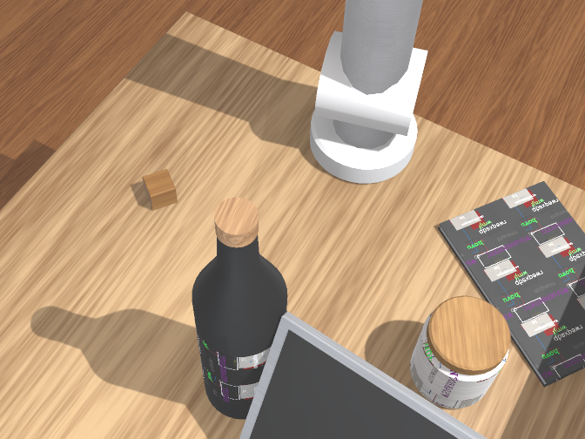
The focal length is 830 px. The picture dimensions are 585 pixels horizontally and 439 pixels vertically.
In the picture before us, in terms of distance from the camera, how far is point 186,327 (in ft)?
2.762

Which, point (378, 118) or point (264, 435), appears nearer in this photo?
point (264, 435)

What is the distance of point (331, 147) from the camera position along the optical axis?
3.043 feet

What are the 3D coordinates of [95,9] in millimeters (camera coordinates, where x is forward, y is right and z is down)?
(1984, -475, -506)

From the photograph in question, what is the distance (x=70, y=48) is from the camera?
191.3 centimetres

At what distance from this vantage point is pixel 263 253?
89.2 centimetres

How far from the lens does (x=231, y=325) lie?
0.628 m

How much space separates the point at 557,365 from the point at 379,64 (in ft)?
1.129

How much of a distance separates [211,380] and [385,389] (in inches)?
7.22

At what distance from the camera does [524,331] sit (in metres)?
0.842

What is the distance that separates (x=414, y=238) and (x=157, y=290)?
0.284m

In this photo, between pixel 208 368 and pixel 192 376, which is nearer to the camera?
pixel 208 368

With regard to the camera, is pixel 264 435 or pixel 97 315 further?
pixel 97 315

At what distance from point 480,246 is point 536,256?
6.0 cm

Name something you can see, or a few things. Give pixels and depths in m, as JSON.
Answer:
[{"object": "jar", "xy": [460, 352], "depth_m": 0.734}, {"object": "book", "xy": [547, 282], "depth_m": 0.873}, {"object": "bottle", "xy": [236, 309], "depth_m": 0.619}, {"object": "block", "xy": [159, 189], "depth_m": 0.897}]

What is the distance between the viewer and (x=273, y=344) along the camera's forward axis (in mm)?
660

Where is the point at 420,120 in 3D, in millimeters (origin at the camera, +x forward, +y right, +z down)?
(998, 153, -119)

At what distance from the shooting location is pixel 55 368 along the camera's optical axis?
2.667 ft
